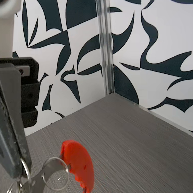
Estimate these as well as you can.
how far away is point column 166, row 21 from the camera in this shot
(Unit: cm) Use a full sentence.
Along the camera's viewing axis, point column 166, row 21 is 56.2 cm out.
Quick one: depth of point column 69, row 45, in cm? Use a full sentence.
The range from the camera to point column 69, row 45 is 68.9 cm.
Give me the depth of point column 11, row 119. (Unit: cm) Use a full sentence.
The camera sees point column 11, row 119 at a depth of 10.4 cm.
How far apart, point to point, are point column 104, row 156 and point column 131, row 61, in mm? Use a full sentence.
Point column 104, row 156 and point column 131, row 61 sit about 351 mm from each other.
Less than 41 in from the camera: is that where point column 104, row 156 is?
Yes
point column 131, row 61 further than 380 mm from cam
Yes
